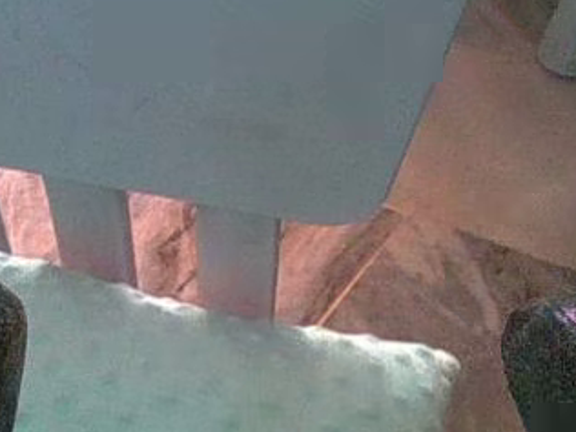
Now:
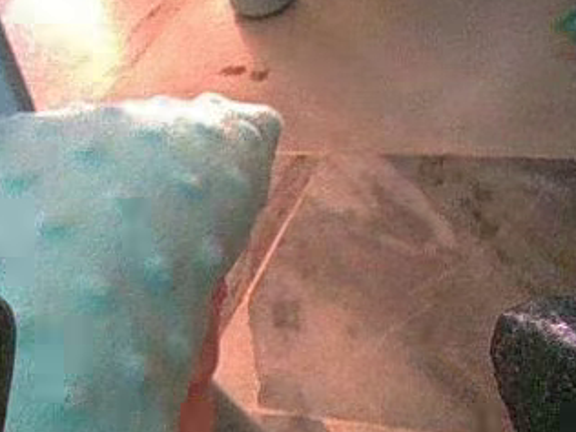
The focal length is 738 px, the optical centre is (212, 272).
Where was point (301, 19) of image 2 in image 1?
hidden
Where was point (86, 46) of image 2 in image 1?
hidden
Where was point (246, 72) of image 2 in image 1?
hidden
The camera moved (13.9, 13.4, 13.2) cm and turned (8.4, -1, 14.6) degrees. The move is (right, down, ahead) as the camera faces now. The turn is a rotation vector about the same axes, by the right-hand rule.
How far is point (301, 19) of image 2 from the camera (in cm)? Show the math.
In image 1: hidden, so can't triangulate
Depth ≈ 99.1 cm
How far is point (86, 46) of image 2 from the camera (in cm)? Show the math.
In image 1: hidden, so can't triangulate
Depth ≈ 109.0 cm
